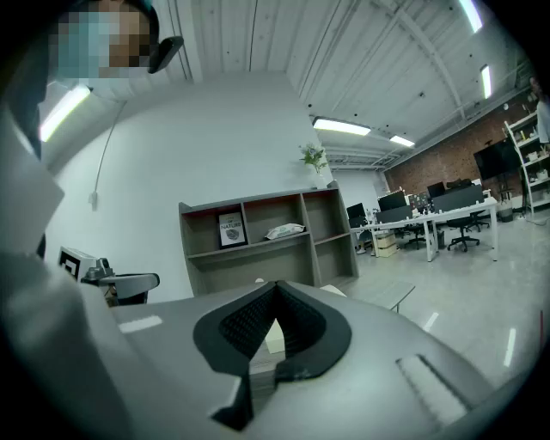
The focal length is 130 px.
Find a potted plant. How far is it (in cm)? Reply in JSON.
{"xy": [314, 155], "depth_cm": 67.4}
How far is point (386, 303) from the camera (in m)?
0.35
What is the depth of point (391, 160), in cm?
343.2
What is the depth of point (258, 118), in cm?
86.9
